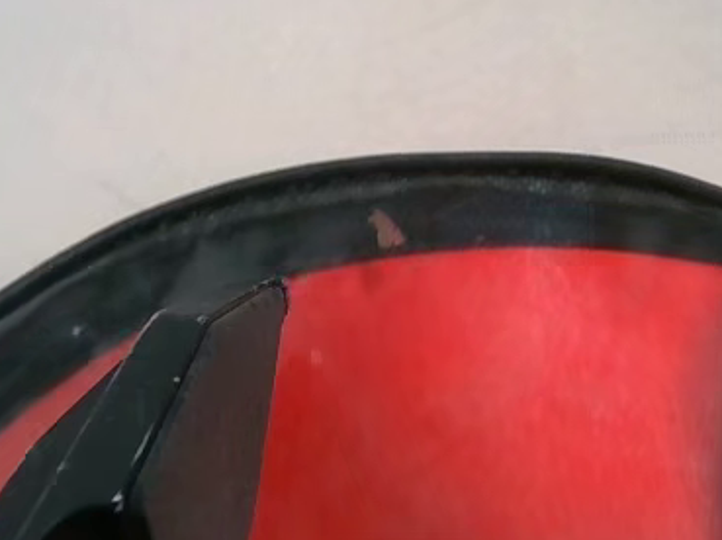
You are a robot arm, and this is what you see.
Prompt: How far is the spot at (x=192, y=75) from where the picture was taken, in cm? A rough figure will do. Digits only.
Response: 19

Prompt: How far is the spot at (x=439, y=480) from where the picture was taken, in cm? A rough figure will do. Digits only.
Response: 10

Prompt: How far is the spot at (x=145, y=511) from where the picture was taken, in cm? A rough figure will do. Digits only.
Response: 6

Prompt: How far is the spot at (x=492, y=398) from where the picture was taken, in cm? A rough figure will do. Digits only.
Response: 10

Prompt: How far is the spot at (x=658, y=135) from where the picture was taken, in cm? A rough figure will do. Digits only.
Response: 15

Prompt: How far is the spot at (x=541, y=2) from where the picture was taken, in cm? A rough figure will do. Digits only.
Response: 18

